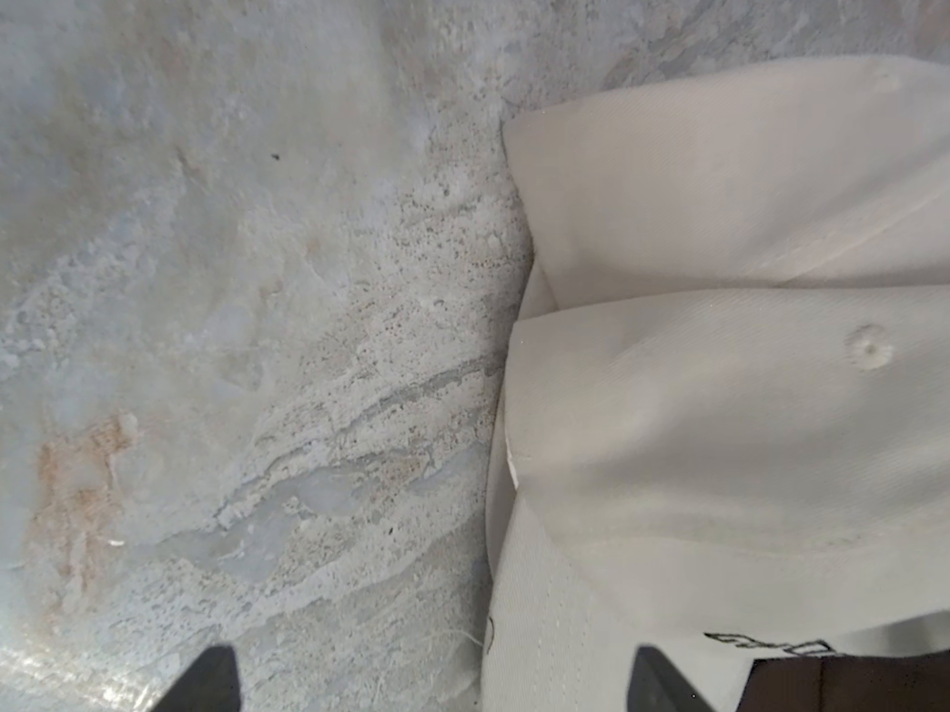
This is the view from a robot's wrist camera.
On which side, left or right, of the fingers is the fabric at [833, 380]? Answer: right
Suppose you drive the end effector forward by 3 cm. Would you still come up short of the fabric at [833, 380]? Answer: yes
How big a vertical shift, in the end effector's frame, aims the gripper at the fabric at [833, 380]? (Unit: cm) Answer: up: 1.4 cm
